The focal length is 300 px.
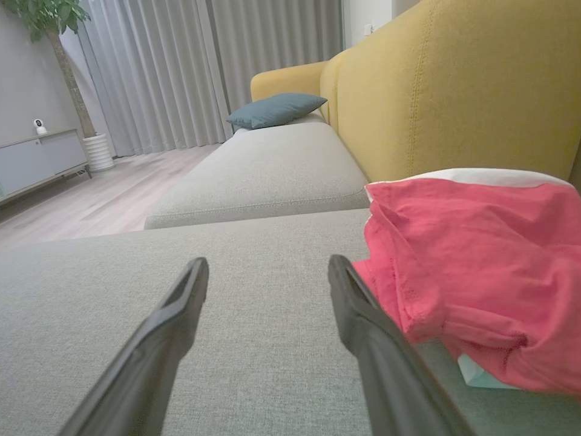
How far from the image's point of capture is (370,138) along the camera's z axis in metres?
0.782

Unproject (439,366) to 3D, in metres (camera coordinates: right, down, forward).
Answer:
(0.100, 0.099, 0.199)

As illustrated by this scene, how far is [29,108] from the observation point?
2585mm

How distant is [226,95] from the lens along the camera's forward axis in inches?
145.00

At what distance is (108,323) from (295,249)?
21.3 cm

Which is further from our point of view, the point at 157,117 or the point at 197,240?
the point at 157,117

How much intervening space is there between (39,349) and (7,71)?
11.162 feet

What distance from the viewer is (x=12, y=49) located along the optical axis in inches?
96.94

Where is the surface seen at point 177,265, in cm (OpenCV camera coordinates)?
(-13.8, 5.8, 35.0)

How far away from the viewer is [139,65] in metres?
3.552

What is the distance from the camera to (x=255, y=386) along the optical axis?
197 millimetres

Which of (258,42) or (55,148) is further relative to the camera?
(258,42)

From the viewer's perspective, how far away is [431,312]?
15.8 cm

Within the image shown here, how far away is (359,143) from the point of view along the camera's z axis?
93.8cm

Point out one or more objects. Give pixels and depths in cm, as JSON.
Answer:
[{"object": "pink-red garment", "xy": [488, 266], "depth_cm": 18.2}]

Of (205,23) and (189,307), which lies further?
(205,23)

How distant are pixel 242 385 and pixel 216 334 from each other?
5.5 cm

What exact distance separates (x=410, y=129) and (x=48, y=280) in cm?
61.4
